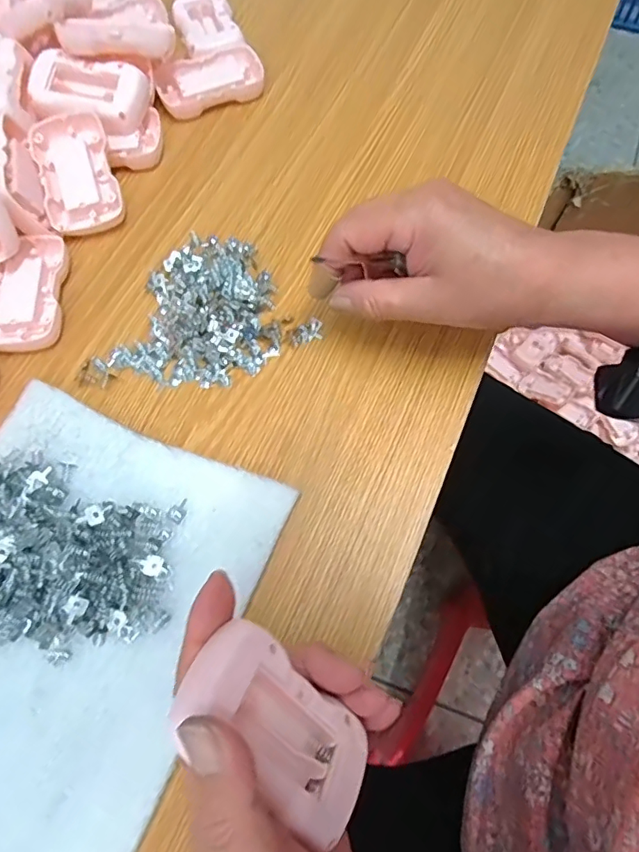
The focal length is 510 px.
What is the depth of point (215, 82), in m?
0.43
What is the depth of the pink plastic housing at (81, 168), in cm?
38.0
